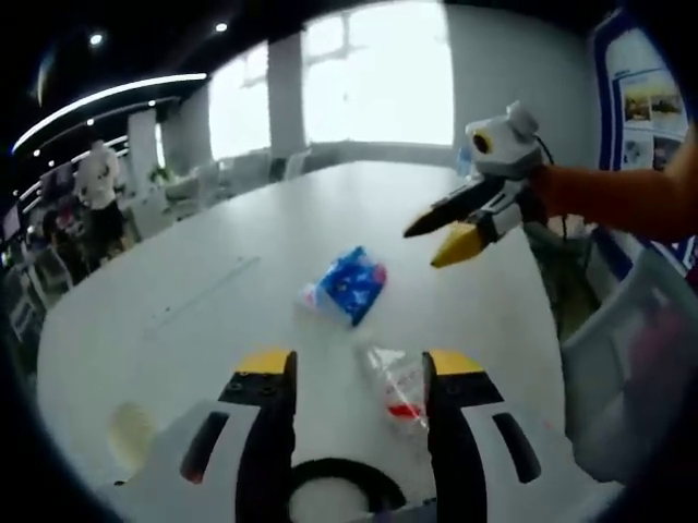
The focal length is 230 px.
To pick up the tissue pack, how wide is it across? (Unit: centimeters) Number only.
8.2
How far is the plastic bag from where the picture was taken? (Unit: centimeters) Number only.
16.5
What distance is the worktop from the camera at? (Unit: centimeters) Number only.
45.0
